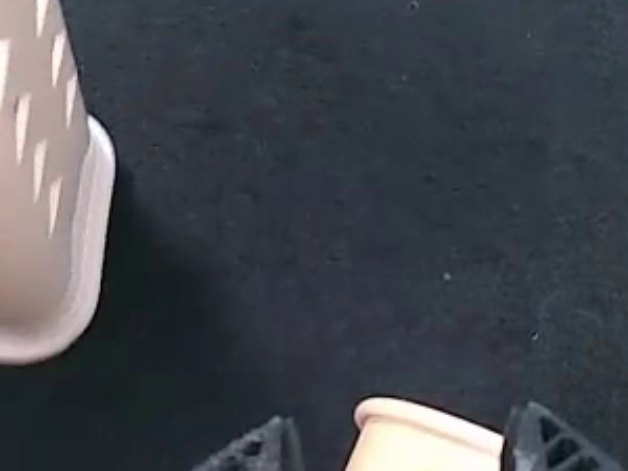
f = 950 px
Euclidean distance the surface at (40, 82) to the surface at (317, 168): 8.7 cm
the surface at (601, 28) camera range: 30.0 cm
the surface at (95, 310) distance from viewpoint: 25.4 cm
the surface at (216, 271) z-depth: 25.9 cm
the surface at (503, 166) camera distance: 27.2 cm
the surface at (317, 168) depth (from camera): 27.5 cm
